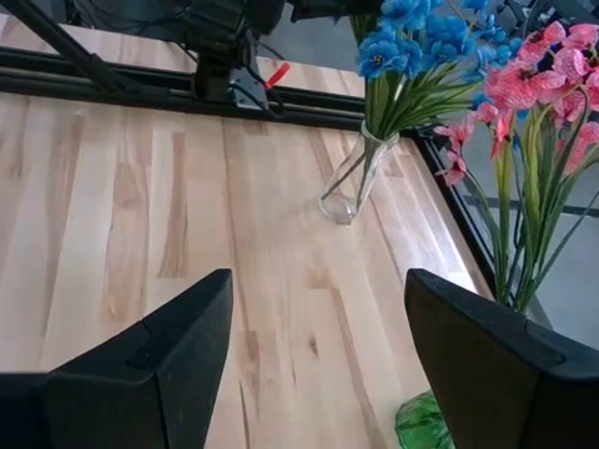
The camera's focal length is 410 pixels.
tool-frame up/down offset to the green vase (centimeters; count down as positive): +27
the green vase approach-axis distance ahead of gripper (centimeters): 19
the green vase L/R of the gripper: right
